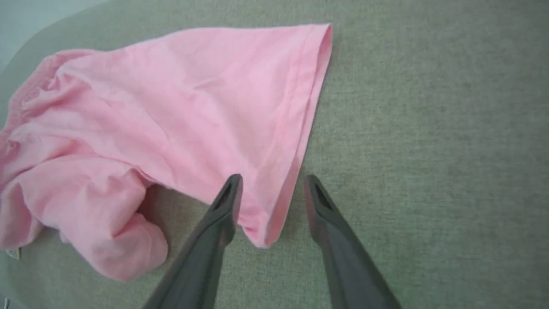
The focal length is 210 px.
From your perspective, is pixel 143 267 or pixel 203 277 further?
pixel 143 267

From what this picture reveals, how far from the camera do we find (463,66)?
0.437ft

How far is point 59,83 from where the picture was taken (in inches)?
8.03

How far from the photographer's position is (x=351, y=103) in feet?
0.47

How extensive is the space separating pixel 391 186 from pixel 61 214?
0.21m

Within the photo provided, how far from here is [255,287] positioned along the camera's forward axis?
133 mm

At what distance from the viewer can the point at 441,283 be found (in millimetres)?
108

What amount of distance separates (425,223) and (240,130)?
0.12 m

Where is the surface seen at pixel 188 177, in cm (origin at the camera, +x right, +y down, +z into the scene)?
(-5.7, 1.6, 14.3)

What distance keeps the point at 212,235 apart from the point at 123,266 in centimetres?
9.6

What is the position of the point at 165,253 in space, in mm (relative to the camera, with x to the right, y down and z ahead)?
(-76, 71, 149)

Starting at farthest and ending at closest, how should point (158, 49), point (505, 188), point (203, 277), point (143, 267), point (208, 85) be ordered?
point (158, 49)
point (208, 85)
point (143, 267)
point (505, 188)
point (203, 277)

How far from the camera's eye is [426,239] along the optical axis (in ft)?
0.37

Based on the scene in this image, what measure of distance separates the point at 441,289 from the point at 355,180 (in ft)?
0.23

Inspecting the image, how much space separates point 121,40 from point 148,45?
0.10 meters

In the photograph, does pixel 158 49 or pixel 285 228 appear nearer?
pixel 285 228

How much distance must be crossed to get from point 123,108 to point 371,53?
19.6 cm

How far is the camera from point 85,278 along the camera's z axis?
6.84 inches

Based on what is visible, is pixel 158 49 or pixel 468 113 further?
pixel 158 49

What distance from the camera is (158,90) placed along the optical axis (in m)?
0.17

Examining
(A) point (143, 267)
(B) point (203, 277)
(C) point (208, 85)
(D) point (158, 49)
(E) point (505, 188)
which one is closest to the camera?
(B) point (203, 277)

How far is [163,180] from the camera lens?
141mm

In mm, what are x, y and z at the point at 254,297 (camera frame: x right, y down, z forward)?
(-12, 90, 132)
